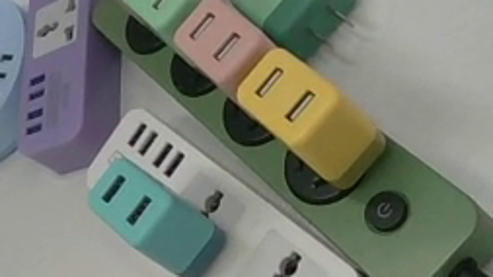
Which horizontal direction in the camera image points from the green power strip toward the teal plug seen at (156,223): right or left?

left

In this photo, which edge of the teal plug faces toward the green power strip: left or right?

right

